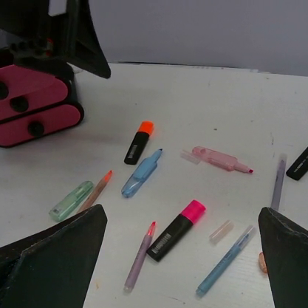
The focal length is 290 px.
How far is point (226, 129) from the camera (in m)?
0.558
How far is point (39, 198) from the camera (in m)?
0.502
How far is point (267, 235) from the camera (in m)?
0.136
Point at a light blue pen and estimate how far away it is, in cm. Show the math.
Pixel: (224, 259)
Edges: (198, 295), (253, 227)
Size in pixels = sqrt((253 - 198)**2 + (295 - 227)**2) = 87 px
True size ~ 12.1 cm
Depth = focal length * true size / size in pixels = 290 * 12.1 / 87 = 40.3 cm
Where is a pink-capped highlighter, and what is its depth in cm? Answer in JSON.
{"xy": [176, 229], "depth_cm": 41.2}
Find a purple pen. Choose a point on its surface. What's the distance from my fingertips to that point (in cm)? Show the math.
Where the fingertips would meet: at (181, 213), depth ~ 14.9 cm
Purple pen: at (139, 257), depth ~ 40.0 cm
Forward = object depth - fingertip depth = 40.0 - 14.9 = 25.1 cm
Right of the fingertips ~ -6.9 cm
Down from the fingertips ~ 8.8 cm
Total distance = sqrt(forward**2 + right**2 + down**2) = sqrt(25.1**2 + (-6.9)**2 + 8.8**2) = 27.5 cm
